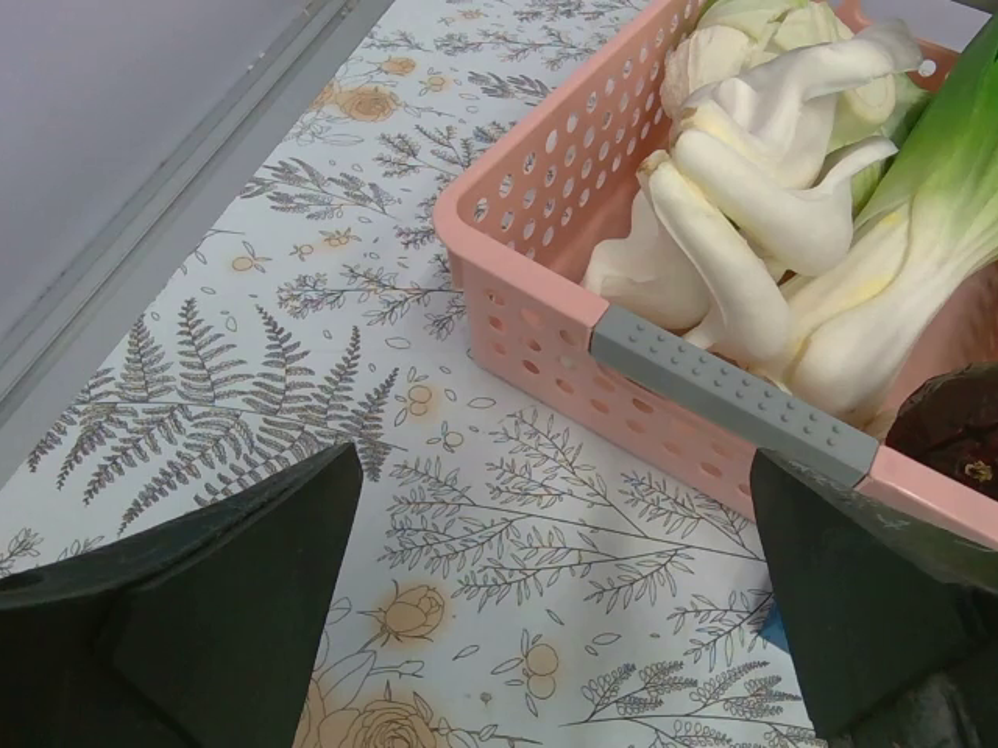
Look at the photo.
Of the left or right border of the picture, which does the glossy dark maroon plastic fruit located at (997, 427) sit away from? Left
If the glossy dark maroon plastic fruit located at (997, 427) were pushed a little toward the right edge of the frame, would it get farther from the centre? Yes
